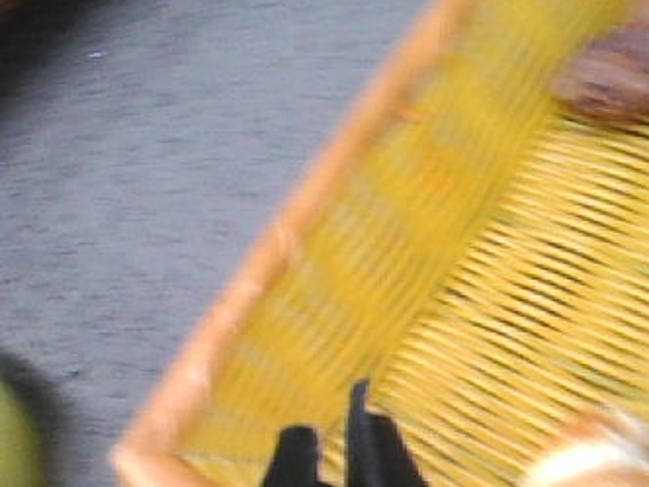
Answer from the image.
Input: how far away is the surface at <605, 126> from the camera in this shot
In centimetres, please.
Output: Around 37.1 centimetres.
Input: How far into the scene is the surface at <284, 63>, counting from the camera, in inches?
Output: Around 16.3 inches.
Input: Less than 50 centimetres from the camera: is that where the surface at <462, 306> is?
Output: Yes.
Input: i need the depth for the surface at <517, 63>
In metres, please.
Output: Around 0.361 metres.
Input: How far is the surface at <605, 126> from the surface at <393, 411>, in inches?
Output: Around 5.6 inches.
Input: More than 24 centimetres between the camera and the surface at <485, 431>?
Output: Yes.
